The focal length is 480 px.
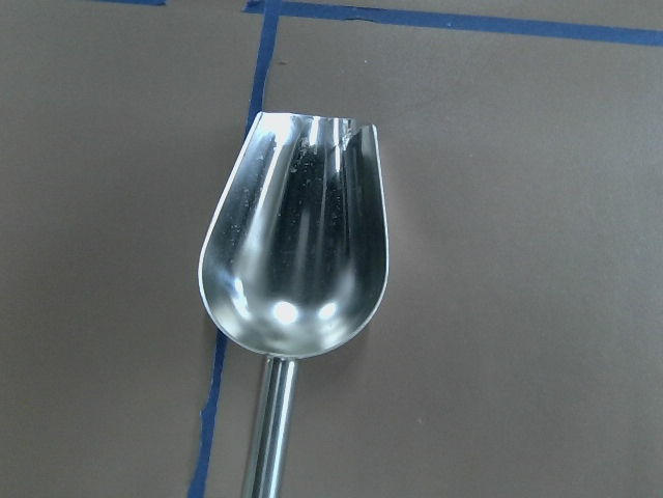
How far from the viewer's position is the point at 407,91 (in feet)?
0.986

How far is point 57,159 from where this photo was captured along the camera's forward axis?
1.016 feet

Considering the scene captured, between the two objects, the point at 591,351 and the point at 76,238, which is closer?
the point at 591,351

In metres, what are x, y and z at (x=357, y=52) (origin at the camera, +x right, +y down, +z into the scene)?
(0.016, -0.124, 0.305)

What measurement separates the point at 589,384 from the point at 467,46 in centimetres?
21.6

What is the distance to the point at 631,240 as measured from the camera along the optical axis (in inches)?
11.12

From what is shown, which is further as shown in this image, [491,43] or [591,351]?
[491,43]

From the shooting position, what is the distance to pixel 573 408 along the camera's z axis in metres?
0.274

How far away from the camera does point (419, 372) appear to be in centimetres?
28.1

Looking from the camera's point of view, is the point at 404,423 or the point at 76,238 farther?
the point at 76,238

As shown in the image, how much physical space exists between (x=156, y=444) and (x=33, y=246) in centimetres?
14.7

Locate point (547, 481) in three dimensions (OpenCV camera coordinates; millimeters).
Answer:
(121, 132, 270)

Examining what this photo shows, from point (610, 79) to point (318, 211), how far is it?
0.198m

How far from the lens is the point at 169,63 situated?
31.2 cm

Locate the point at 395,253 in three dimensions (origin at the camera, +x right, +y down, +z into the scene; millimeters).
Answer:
(38, 4, 289)

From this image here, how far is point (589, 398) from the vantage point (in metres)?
0.274

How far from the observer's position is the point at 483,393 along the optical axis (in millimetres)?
278

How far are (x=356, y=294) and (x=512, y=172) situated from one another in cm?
12.2

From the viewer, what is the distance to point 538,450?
0.272 meters

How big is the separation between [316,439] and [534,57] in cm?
26.7

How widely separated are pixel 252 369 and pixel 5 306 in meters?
0.163
